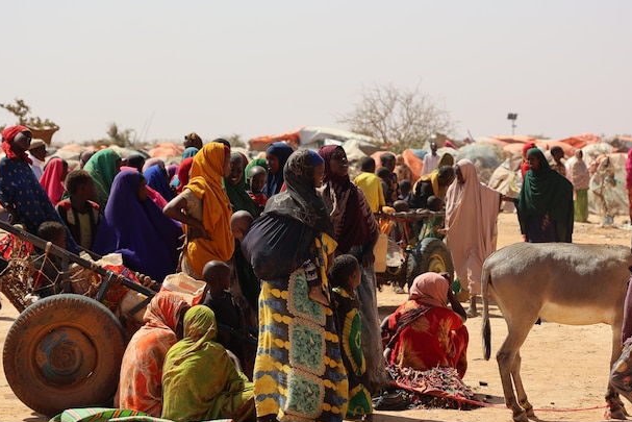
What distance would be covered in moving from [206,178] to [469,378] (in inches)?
117

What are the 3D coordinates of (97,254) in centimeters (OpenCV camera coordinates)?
(-179, 36, 902)

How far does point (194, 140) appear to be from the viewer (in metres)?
13.3

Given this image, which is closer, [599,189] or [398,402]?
[398,402]

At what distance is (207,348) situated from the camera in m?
7.53

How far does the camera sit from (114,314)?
8.40 metres

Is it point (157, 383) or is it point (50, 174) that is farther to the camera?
point (50, 174)

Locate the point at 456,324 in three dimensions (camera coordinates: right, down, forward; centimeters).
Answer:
(110, 89, 864)

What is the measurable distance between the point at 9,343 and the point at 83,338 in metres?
0.52

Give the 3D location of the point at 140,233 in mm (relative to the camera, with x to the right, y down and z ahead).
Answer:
(-1462, 190, 9167)

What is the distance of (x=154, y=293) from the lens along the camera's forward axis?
8361 mm

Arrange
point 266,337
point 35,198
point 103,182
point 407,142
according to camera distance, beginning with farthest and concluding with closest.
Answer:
point 407,142
point 103,182
point 35,198
point 266,337

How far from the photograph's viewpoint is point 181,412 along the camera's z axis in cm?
748

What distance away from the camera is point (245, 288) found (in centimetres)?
913

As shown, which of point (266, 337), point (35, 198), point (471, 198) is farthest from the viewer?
point (471, 198)

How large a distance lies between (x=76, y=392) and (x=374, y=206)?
5.69 meters

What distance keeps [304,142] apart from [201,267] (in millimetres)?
36247

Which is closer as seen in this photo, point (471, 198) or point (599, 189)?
point (471, 198)

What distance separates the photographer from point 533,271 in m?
8.18

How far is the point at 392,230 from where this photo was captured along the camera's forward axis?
14.5 meters

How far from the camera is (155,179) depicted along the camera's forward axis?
11.1 metres

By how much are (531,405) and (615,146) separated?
157 ft

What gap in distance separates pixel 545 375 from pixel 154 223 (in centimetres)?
375
